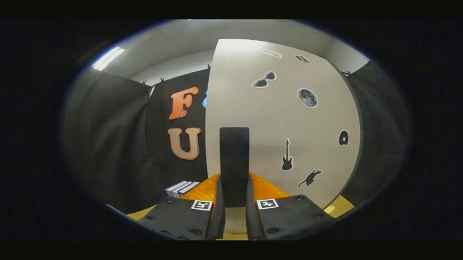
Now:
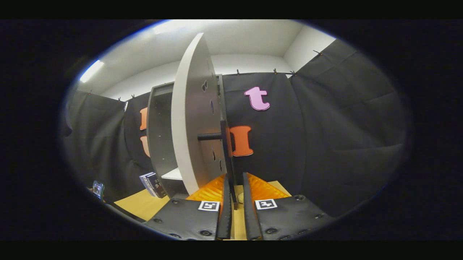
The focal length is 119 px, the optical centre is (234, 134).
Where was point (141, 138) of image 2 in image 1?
[170, 130]
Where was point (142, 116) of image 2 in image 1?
[173, 102]
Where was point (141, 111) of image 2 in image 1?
[173, 96]
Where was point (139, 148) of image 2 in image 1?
[164, 143]
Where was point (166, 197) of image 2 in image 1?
hidden
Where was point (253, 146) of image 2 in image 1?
hidden
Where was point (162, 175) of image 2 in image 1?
hidden
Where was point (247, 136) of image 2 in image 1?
hidden
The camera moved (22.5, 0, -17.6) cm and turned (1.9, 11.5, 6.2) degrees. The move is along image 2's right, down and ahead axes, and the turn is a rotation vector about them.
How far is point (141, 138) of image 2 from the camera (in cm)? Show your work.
Same point in image 1: (170, 130)
Lens distortion: too large to triangulate
Estimated depth ~ 94.3 cm
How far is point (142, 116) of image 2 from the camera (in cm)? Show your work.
Same point in image 1: (173, 102)
Lens distortion: too large to triangulate
Estimated depth ~ 94.4 cm
